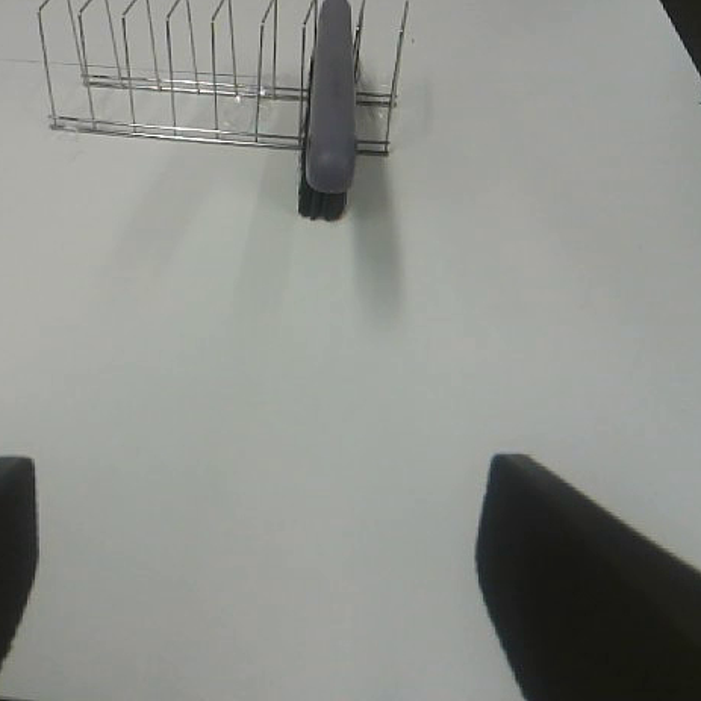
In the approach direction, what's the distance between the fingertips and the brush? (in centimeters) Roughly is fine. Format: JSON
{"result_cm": 36}

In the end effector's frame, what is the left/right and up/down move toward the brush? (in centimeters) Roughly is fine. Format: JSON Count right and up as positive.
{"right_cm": 5, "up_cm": 3}

